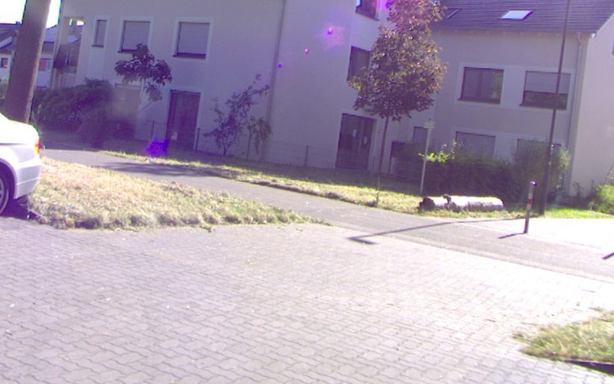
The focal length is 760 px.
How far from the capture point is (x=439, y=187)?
2256 cm

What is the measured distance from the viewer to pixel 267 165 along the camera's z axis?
86.5 feet

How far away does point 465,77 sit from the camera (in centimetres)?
3527

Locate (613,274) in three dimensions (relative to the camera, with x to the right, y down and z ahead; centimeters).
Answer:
(437, 110, 1174)

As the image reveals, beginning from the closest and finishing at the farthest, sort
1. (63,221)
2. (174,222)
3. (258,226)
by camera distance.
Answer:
(63,221)
(174,222)
(258,226)

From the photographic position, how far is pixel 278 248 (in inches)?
368

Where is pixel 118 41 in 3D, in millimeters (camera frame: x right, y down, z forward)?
(-8874, -6725, 34384)

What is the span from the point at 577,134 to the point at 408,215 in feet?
63.6

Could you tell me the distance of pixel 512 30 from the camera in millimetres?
33442

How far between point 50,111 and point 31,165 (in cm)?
2434

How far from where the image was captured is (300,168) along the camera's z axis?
91.1ft

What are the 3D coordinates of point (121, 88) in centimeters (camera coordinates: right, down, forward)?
(-861, -456, 3429)

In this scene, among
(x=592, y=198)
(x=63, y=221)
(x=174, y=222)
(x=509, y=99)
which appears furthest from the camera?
(x=509, y=99)

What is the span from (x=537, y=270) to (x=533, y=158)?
46.3 feet

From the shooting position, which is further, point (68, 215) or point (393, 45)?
point (393, 45)

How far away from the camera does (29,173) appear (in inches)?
333

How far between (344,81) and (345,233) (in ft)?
71.0

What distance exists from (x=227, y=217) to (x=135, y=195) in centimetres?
137

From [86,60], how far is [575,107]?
867 inches

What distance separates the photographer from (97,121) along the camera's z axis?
25.7 meters

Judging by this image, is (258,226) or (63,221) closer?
(63,221)

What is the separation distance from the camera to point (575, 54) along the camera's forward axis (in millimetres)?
32410

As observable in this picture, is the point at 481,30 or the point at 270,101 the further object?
the point at 481,30
